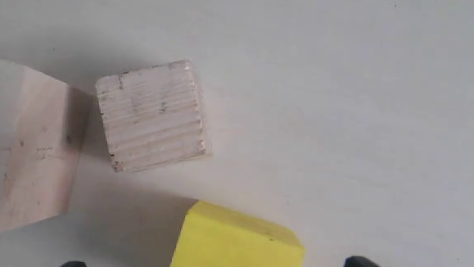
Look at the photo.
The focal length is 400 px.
estimated width of the smallest pale cube seen at [151, 106] ... 51 millimeters
